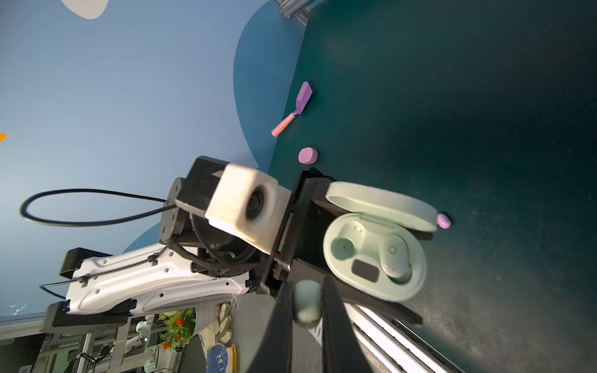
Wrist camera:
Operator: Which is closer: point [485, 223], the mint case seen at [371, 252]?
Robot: the mint case seen at [371, 252]
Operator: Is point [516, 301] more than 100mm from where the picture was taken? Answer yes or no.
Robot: yes
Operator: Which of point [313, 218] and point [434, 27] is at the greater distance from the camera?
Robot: point [434, 27]
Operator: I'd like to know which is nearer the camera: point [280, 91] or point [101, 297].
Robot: point [101, 297]
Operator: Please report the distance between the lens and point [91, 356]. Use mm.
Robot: 619mm
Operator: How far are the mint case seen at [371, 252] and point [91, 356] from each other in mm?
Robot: 949mm
